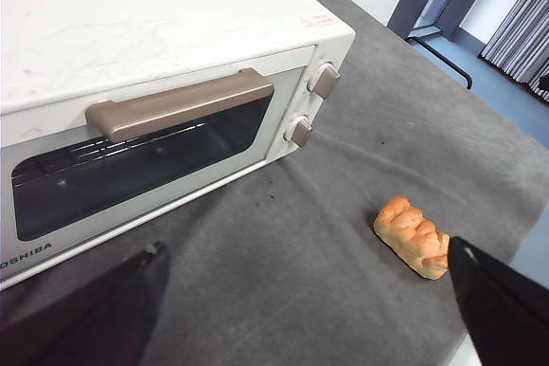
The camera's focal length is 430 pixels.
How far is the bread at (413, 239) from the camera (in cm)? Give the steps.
Physical size ≈ 5.9 cm
Endpoints: (398, 256), (431, 221)
Apparent size = sqrt((431 - 398)^2 + (256 - 221)^2) = 48 px
Distance from the camera = focal length * physical size / apparent size = 430 * 5.9 / 48 = 52.9 cm
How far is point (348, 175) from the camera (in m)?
0.604
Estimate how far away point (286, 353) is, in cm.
39.1
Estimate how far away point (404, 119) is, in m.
0.768
